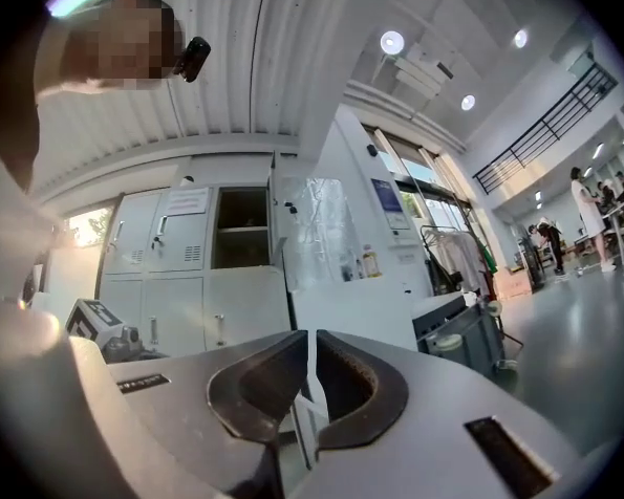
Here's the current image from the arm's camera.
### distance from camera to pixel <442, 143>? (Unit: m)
Around 3.308 m.

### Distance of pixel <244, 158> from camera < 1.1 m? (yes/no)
no

